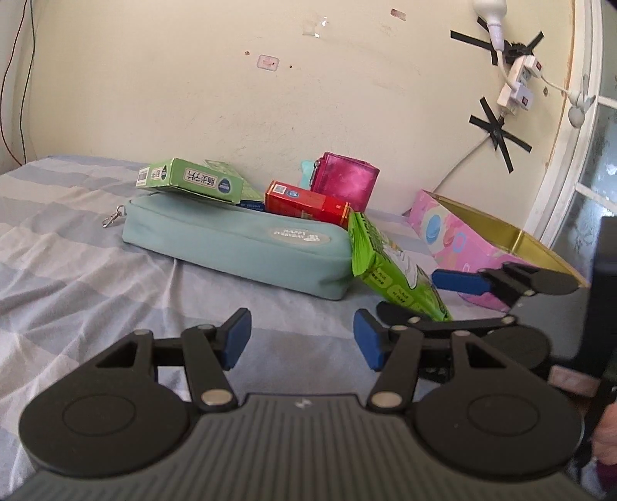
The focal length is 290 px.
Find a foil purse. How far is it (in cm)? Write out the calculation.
Position in the image: (344, 179)
Edges: (313, 168), (372, 190)
Apparent size = √((372 − 313)² + (190 − 168)²) = 63 px
True size ≈ 7.1 cm
Depth = focal length × true size / apparent size = 290 × 7.1 / 63 = 32.7 cm
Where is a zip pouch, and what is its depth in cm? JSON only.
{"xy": [239, 246], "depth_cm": 21.4}
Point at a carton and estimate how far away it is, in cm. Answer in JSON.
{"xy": [189, 179], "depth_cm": 22.8}
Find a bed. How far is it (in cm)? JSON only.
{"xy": [77, 239], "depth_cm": 19.8}
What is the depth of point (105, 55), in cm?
32.4
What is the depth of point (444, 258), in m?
0.343
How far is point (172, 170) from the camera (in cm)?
21.5
